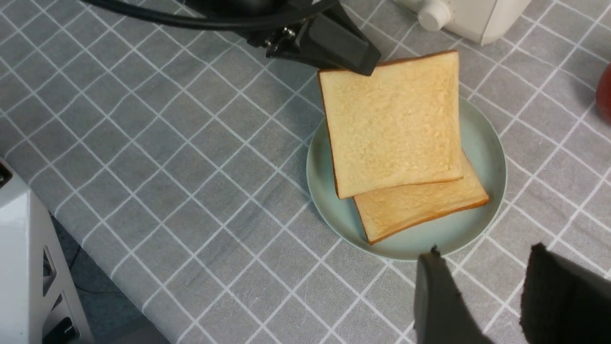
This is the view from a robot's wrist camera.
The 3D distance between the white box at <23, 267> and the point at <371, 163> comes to 391mm.
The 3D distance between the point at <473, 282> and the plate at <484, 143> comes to 133mm.
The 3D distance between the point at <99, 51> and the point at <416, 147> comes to 394mm.
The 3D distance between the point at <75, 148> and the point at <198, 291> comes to 219mm.
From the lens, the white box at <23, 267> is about 471mm away.
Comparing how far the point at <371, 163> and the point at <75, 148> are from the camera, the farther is the point at <75, 148>.
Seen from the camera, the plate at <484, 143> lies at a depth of 421mm.
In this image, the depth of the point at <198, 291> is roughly 407mm.
